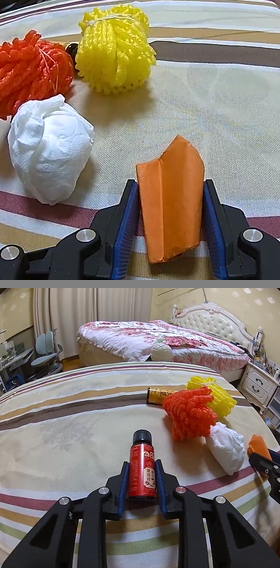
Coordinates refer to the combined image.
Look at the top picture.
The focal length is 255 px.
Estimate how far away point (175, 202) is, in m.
0.105
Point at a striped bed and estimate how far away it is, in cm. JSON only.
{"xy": [211, 106], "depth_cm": 16.6}
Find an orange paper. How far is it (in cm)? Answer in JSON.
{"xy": [170, 209], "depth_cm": 10.4}
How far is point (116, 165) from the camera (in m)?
0.140
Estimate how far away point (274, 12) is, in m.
0.268
